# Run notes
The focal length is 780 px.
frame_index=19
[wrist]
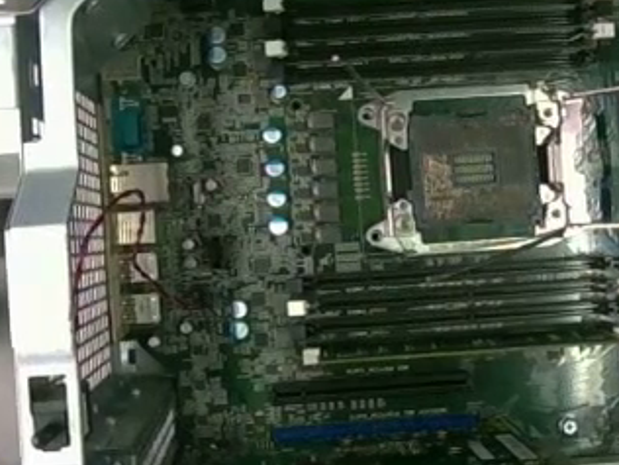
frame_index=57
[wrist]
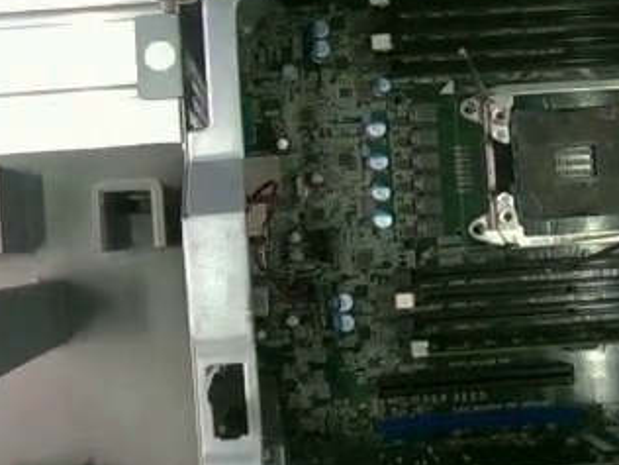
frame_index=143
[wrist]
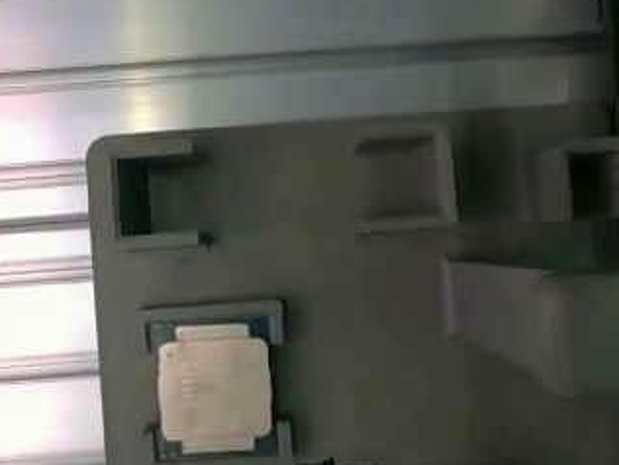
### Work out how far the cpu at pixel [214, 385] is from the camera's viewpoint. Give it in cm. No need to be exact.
30 cm

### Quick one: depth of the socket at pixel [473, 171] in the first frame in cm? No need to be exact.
36 cm

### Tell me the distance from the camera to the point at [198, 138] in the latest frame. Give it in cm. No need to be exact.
31 cm

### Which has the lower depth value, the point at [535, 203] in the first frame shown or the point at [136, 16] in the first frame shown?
The point at [136, 16] in the first frame shown

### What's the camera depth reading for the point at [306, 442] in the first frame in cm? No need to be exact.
36 cm

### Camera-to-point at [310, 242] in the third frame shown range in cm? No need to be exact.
32 cm

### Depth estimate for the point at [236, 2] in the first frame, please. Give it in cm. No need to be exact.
36 cm

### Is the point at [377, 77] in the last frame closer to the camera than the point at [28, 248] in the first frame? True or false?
False

